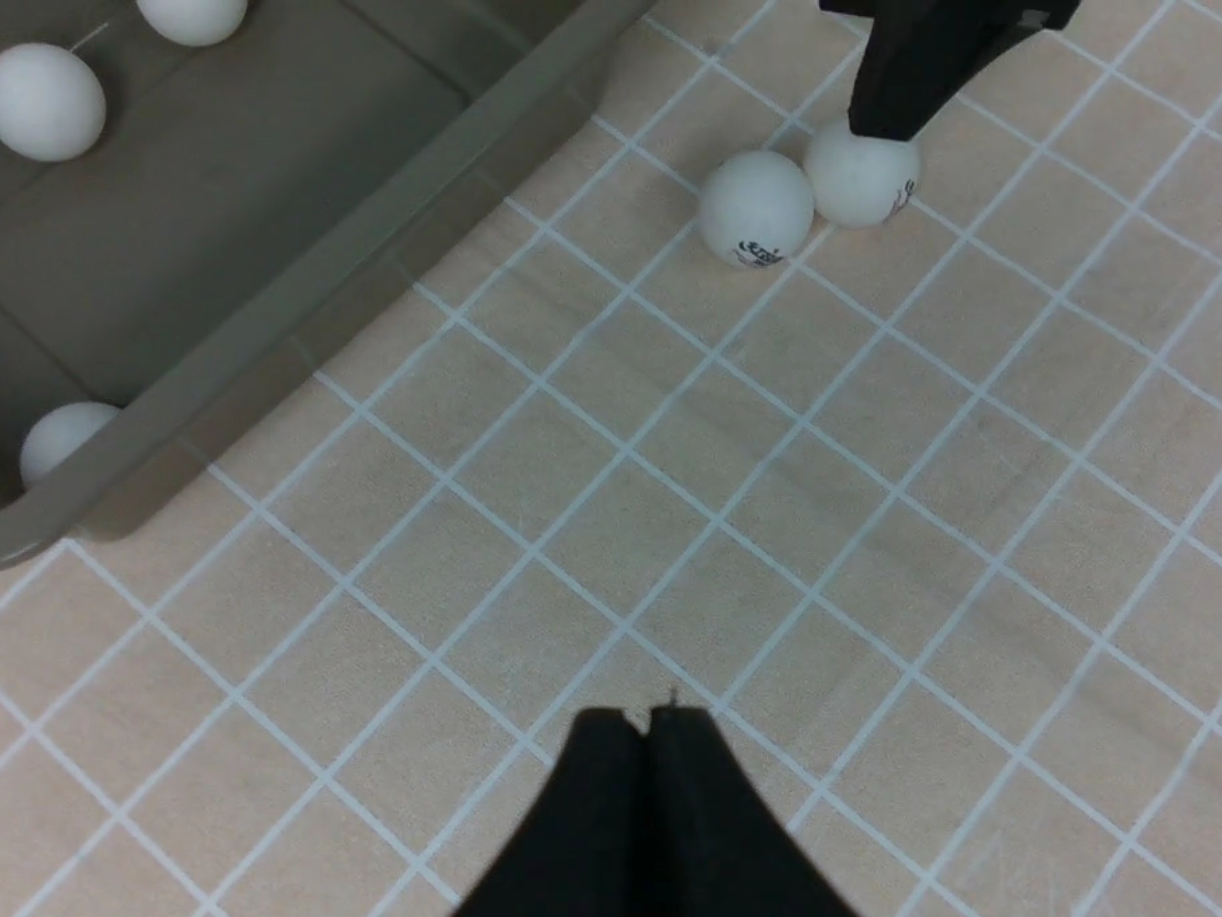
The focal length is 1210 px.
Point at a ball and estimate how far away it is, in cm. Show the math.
Location: (756, 199)
Edges: (698, 209), (813, 209)
Span in the image = 813 − 698 = 115 px
Actual span ≈ 3.8 cm
Distance from the camera = focal length × actual span / span in the image = 1210 × 3.8 / 115 = 40.0 cm
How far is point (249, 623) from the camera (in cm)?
37.9
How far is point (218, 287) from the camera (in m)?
0.42
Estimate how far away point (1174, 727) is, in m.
0.37
